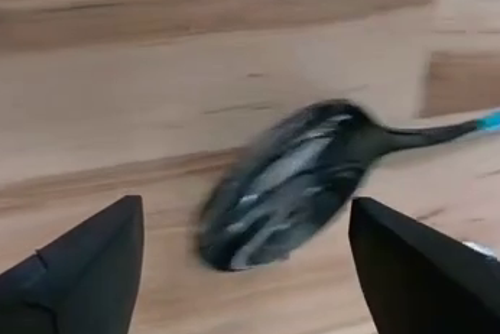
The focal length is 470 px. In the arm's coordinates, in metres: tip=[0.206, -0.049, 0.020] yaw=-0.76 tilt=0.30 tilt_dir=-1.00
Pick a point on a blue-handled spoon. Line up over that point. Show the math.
Blue-handled spoon: at (288, 178)
Where the gripper would land: (219, 170)
Error right in the image ≈ 0.011 m
Error up in the image ≈ 0.006 m
Image right, in the arm's axes = (cos(yaw), sin(yaw)) = (cos(-0.76), sin(-0.76)) = (0.725, -0.689)
Image up, in the arm's axes = (-sin(yaw), cos(yaw)) = (0.689, 0.725)
Move = error right × image right + error up × image up = 0.011 × (0.725, -0.689) + 0.006 × (0.689, 0.725) = (0.012, -0.003) m
Goal = tip + move = (0.206, -0.049) + (0.012, -0.003) = (0.218, -0.052) m
Length of the move = √(0.012² + (-0.003)²) = 0.012 m
Lined up before moving (within 0.02 m)? 0.012 < 0.02, so yes
